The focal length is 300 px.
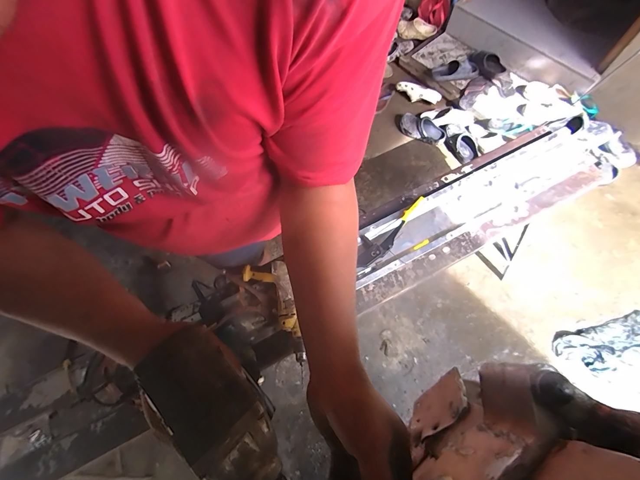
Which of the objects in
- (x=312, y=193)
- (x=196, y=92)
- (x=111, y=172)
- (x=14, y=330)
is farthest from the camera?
(x=14, y=330)

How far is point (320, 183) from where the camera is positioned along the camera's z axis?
1.097ft

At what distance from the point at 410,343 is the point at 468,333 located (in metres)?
0.258

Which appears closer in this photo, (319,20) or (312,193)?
(319,20)

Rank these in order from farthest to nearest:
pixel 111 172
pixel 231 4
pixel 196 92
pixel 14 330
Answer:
1. pixel 14 330
2. pixel 111 172
3. pixel 196 92
4. pixel 231 4

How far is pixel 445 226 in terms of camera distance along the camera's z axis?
929 millimetres

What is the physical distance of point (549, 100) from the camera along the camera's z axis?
1.531m

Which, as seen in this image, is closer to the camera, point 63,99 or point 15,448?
point 63,99

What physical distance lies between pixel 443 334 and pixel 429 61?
147.7cm

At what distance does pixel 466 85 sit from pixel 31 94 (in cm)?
186.2

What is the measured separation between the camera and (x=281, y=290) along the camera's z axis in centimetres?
76.8

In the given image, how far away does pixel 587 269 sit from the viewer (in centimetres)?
147.7

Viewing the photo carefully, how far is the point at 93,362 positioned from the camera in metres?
0.794

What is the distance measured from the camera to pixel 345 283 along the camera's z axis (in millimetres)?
334

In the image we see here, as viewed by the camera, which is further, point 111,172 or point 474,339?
point 474,339

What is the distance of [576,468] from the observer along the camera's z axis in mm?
177

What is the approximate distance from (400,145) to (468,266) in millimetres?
773

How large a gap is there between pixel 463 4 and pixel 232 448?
6.737 ft

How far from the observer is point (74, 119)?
19.4 centimetres

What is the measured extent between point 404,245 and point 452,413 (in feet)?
1.988

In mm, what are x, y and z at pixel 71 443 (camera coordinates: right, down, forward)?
(-642, 527, 765)

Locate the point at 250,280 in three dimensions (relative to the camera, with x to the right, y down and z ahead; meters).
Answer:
(-0.203, 0.117, 0.862)

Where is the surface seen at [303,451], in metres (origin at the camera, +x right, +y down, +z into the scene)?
(-0.063, 0.825, 1.156)
